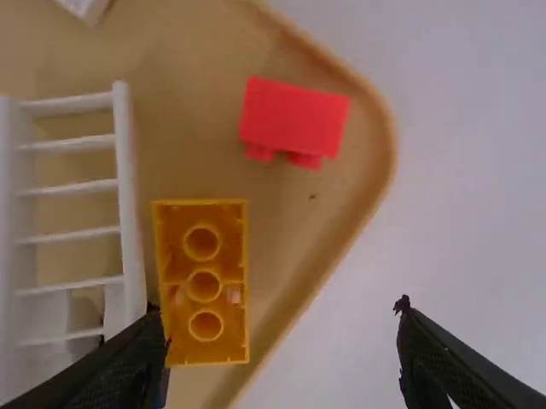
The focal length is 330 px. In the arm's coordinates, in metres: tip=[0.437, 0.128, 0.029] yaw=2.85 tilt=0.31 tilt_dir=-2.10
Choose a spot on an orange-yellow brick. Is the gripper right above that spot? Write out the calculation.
Orange-yellow brick: at (204, 281)
Spot straight below the gripper: (272, 268)
Offset right in the picture ≈ -0.027 m
Offset up in the picture ≈ 0.002 m
Picture right, in the arm's axes = (cos(yaw), sin(yaw)) = (cos(2.85), sin(2.85)) = (-0.958, 0.287)
Picture up, in the arm's axes = (-sin(yaw), cos(yaw)) = (-0.287, -0.958)
Move = offset right × picture right + offset up × picture up = -0.027 × (-0.958, 0.287) + 0.002 × (-0.287, -0.958) = (0.025, -0.010) m
New position = tip + move = (0.437, 0.128) + (0.025, -0.010) = (0.462, 0.118) m
Distance to move = √(0.025² + (-0.010)²) = 0.027 m
Lined up (within 0.02 m)? 0.027 ≥ 0.02, so no
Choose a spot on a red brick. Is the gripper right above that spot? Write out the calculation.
Red brick: at (295, 118)
Spot straight below the gripper: (272, 268)
Offset right in the picture ≈ 0.006 m
Offset up in the picture ≈ 0.060 m
Picture right, in the arm's axes = (cos(yaw), sin(yaw)) = (cos(2.85), sin(2.85)) = (-0.958, 0.287)
Picture up, in the arm's axes = (-sin(yaw), cos(yaw)) = (-0.287, -0.958)
Move = offset right × picture right + offset up × picture up = 0.006 × (-0.958, 0.287) + 0.060 × (-0.287, -0.958) = (-0.023, -0.056) m
New position = tip + move = (0.437, 0.128) + (-0.023, -0.056) = (0.414, 0.072) m
Distance to move = √((-0.023)² + (-0.056)²) = 0.061 m
Lined up (within 0.02 m)? 0.061 ≥ 0.02, so no
